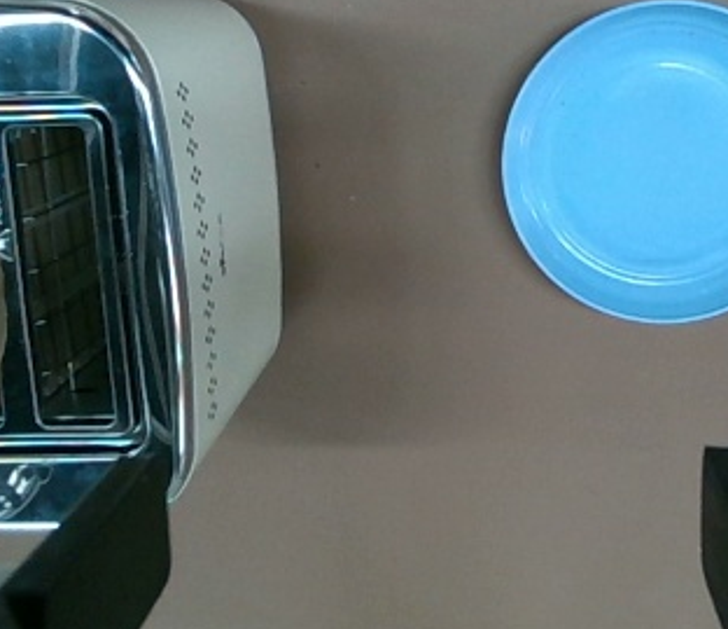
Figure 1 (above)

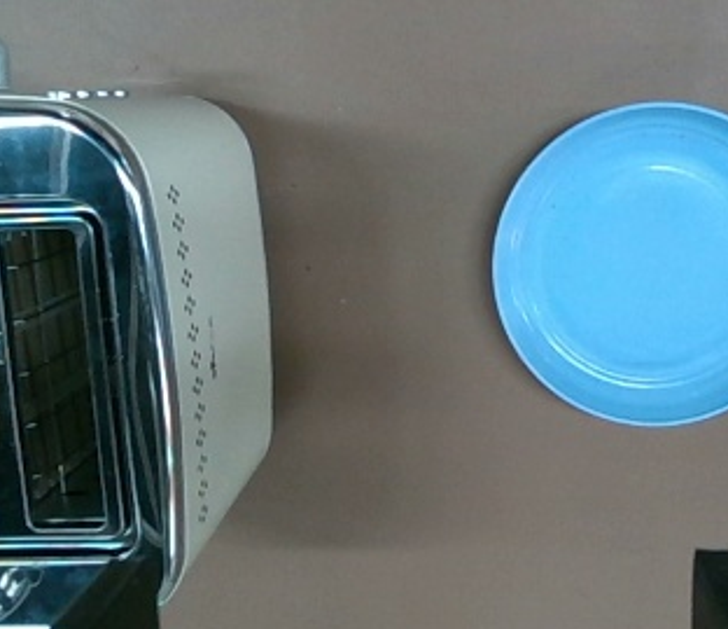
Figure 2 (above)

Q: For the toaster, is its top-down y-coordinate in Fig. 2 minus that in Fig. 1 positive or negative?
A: positive
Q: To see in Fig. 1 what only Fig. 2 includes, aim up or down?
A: up
